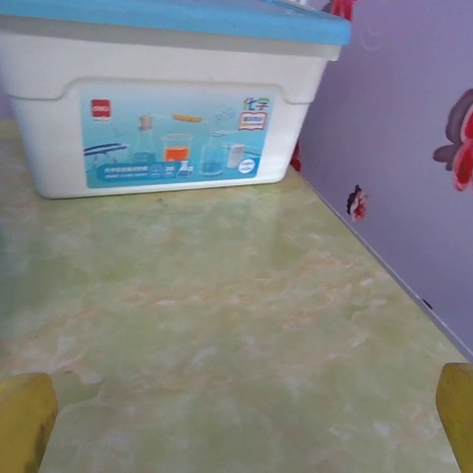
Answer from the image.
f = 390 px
Sighting down the gripper, is the light-blue lid within 0.045 m of that line? Yes or no? no
From the fingertips, how far forward (along the gripper axis) is the light-blue lid? No need to be exact. 0.30 m
